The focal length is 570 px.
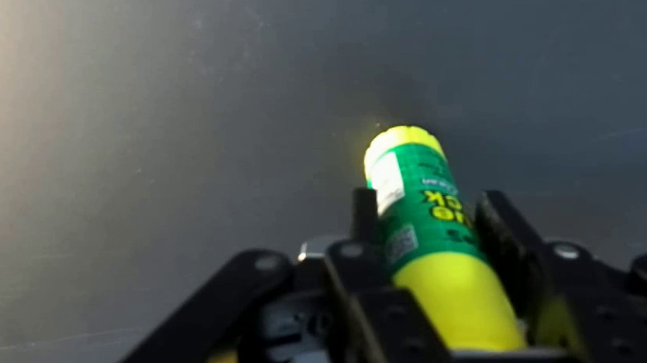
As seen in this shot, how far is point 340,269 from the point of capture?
119 mm

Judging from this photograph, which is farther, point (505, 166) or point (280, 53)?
point (505, 166)

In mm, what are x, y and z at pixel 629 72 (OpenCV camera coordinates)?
(117, -42, 215)

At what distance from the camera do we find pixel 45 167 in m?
0.222

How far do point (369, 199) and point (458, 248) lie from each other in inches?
1.07

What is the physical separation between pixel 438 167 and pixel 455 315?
0.248 feet

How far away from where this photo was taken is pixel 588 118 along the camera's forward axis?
8.76 inches

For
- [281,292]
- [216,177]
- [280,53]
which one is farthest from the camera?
[216,177]

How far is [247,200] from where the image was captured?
0.762ft

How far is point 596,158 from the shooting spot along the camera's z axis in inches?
9.08

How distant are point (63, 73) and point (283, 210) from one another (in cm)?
9.8

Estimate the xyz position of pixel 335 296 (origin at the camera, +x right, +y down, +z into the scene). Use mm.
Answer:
(2, 23, 116)

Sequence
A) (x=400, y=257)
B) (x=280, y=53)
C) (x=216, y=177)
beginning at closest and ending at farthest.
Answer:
(x=400, y=257)
(x=280, y=53)
(x=216, y=177)

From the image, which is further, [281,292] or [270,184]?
[270,184]

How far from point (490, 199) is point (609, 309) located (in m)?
0.068

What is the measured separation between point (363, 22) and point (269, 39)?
0.034 m

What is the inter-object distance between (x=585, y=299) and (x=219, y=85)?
149 millimetres

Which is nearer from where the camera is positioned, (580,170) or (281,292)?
(281,292)

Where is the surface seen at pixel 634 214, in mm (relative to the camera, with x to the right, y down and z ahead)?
(134, 14, 243)

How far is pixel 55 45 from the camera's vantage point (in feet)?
0.658

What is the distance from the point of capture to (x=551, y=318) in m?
0.114

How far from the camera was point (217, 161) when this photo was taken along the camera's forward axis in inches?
8.82

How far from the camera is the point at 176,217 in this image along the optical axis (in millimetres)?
235
